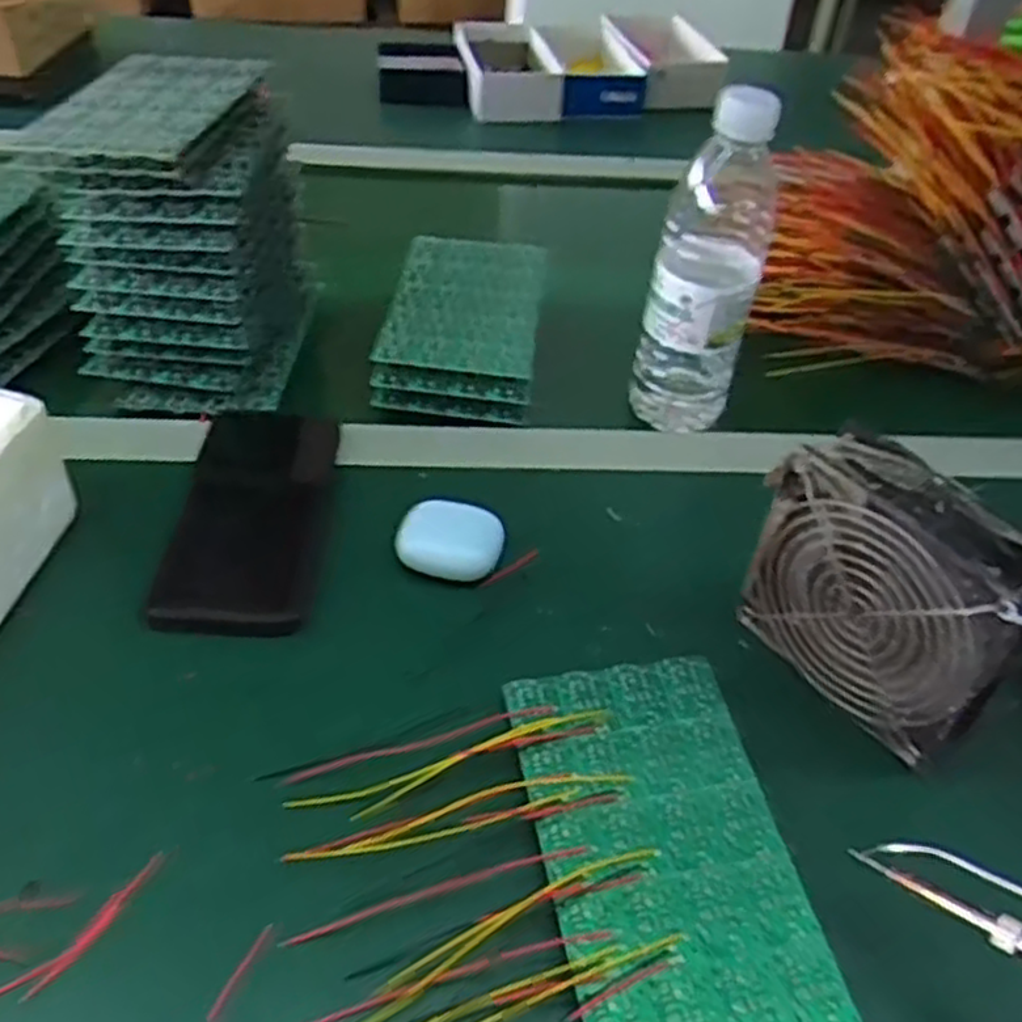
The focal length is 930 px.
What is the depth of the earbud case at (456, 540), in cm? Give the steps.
Endpoints: (394, 540), (505, 540)
Actual size ≈ 6.1 cm
Apparent size = 505 − 394 = 111 px
Distance = focal length × actual size / apparent size = 930 × 6.1 / 111 = 51.1 cm
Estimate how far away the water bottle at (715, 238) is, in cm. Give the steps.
Endpoints: (753, 86), (666, 432)
Actual size ≈ 22.0 cm
Apparent size = √((753 − 666)² + (432 − 86)²) = 357 px
Distance = focal length × actual size / apparent size = 930 × 22.0 / 357 = 57.3 cm
